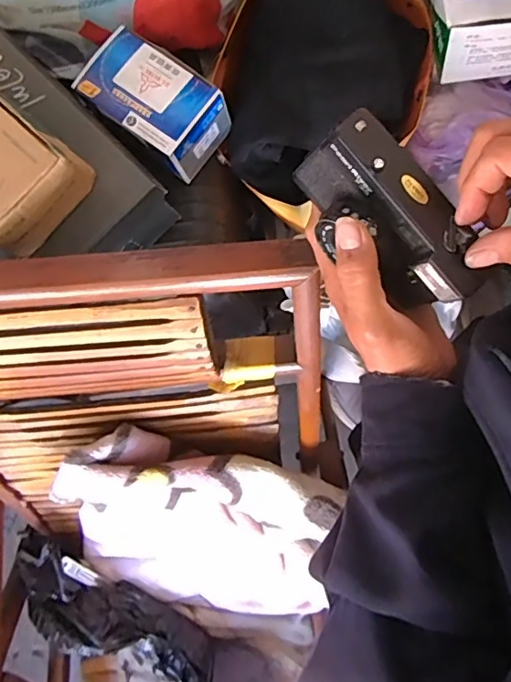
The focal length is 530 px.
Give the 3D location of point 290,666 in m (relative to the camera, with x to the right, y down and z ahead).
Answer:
(0.053, 0.464, 0.866)

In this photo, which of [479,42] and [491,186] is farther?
[479,42]

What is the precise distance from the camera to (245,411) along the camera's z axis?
25.85 inches

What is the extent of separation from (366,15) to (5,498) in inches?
29.20

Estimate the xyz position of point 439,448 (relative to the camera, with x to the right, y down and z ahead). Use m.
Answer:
(0.099, 0.055, 0.297)

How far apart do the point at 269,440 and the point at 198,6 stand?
52.8 cm

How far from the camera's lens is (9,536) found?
88.0cm

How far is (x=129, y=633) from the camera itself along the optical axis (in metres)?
0.818

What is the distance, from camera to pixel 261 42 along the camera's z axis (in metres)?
0.574

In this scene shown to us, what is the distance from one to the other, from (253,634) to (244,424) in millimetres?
405

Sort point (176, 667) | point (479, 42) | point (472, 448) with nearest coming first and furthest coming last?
1. point (472, 448)
2. point (479, 42)
3. point (176, 667)

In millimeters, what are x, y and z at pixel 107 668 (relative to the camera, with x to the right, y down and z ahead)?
(-221, 481, 903)

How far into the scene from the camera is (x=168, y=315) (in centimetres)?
44.0

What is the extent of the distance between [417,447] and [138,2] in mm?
515

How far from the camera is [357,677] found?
279 millimetres

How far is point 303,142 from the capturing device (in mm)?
544

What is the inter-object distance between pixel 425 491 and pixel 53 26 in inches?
22.46

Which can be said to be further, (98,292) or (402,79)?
(402,79)

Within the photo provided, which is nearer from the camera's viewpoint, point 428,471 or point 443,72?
point 428,471

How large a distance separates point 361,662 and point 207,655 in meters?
0.658

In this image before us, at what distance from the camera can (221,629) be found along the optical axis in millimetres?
880

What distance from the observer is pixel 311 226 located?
36.1cm

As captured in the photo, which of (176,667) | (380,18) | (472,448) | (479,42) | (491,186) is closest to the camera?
(491,186)
